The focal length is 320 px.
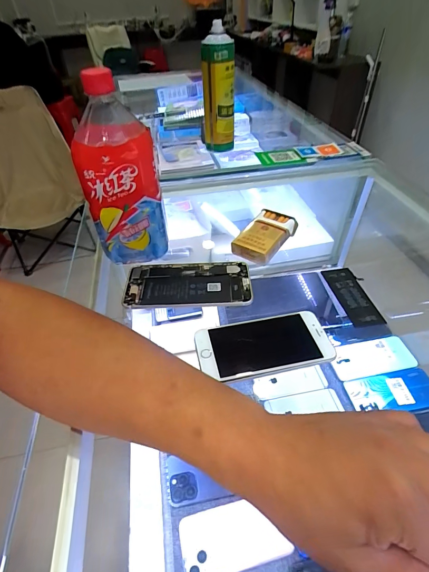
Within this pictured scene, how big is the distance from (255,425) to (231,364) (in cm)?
9.1

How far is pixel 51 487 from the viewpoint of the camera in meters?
1.060

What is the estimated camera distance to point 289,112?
1648 mm

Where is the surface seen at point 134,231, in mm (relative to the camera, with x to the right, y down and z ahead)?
(-101, -69, 399)

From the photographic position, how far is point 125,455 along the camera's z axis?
1.121 meters

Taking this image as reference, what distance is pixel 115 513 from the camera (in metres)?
1.036

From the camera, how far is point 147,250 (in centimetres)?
41.9

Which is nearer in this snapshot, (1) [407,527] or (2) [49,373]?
(1) [407,527]

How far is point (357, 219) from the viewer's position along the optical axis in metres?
0.747

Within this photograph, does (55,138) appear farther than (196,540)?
Yes

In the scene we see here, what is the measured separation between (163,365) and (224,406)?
0.188 ft

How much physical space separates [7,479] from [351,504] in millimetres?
1320

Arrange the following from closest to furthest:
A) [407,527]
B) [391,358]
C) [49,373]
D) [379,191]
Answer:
[407,527], [49,373], [391,358], [379,191]

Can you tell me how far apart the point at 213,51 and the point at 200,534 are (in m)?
0.805

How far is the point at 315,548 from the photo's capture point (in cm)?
17.7

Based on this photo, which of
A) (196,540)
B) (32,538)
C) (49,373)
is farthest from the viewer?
(32,538)

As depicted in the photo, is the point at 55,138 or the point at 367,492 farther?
the point at 55,138

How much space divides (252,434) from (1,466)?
49.80 inches

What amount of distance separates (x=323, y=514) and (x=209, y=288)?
0.844 ft

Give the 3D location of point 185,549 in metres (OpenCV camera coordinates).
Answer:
(-0.039, 0.349, 0.420)

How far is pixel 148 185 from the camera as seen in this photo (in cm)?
36.7

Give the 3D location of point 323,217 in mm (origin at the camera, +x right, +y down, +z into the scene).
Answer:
(357, -223, 1036)

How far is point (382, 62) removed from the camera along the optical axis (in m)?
1.920
